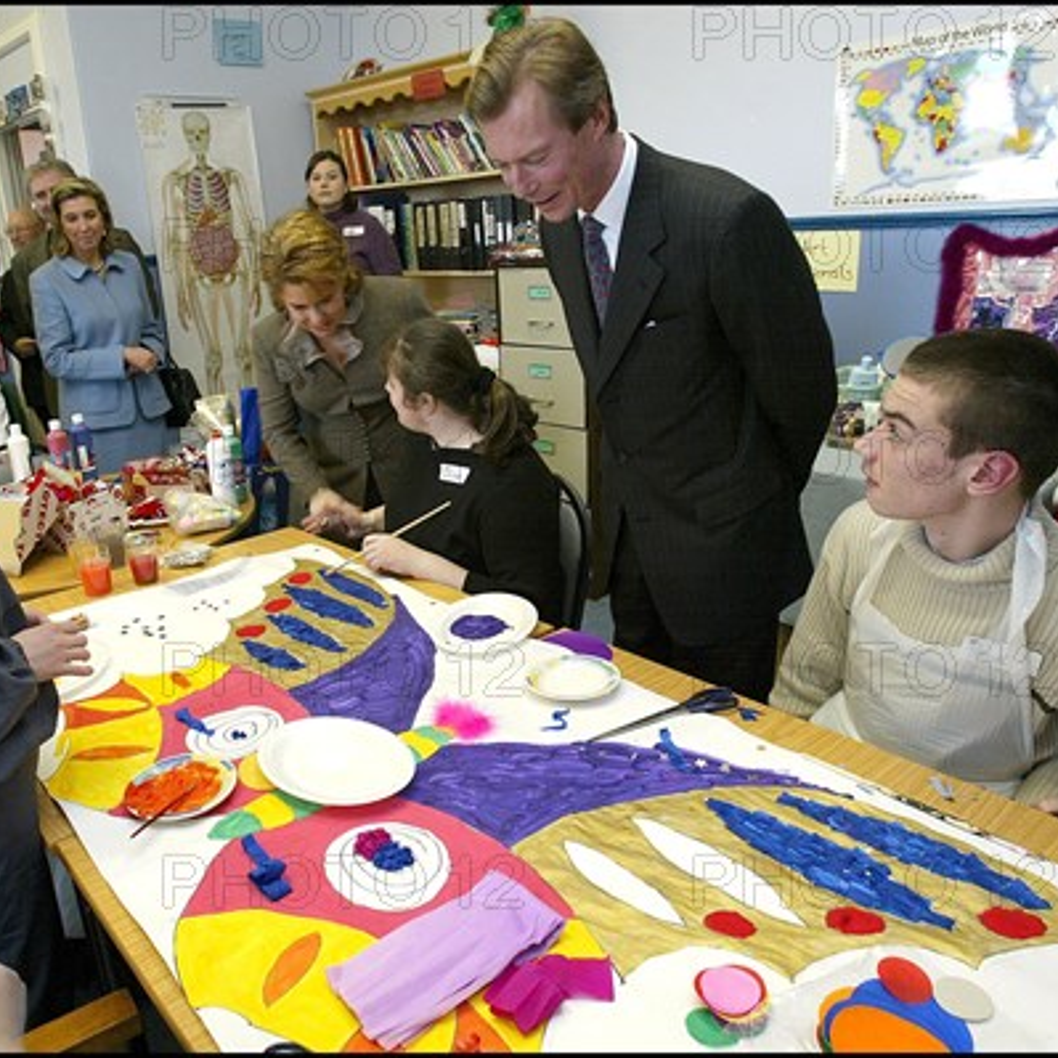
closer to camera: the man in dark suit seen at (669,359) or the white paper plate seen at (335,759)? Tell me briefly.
The white paper plate is closer to the camera.
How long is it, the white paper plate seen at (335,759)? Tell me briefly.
0.20 metres end to end.
